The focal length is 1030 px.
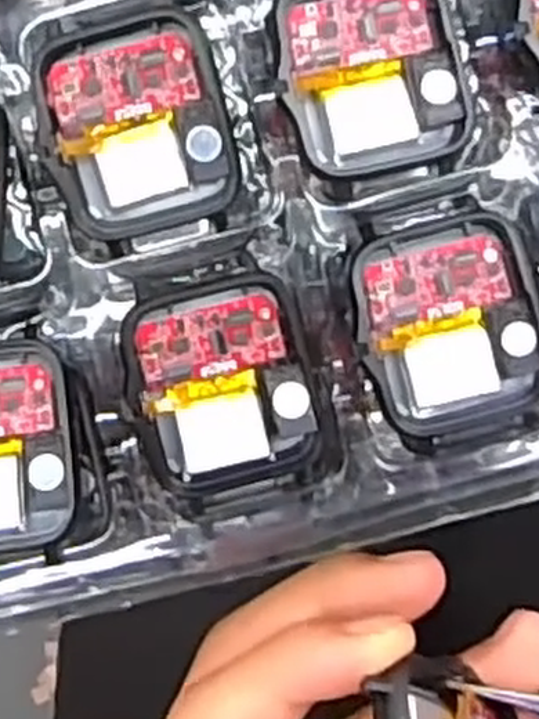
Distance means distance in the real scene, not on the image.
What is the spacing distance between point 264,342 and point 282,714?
72mm

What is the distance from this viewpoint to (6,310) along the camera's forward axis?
221 millimetres

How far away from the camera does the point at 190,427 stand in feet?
0.72

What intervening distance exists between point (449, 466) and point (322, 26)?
9.9 centimetres

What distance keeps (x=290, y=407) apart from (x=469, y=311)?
4.3cm

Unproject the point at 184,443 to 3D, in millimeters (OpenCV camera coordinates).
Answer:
(-18, 17, 218)

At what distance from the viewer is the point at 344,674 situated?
0.19 m

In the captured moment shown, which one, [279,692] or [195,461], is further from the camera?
[195,461]

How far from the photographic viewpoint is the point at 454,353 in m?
0.22

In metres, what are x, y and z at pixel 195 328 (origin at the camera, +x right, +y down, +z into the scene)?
(-0.016, -0.007, 0.214)

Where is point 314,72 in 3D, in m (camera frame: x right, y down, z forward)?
(0.009, -0.060, 0.214)

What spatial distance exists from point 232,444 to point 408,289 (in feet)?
0.16

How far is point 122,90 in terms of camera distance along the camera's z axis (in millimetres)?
208

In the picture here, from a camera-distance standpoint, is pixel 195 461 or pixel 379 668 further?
pixel 195 461

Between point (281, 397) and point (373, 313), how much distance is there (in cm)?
2.6

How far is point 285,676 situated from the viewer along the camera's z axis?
0.20m

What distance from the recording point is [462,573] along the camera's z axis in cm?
41.1

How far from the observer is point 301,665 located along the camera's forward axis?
0.642 feet

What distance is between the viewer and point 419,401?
0.732ft

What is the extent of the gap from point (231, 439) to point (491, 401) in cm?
5.6
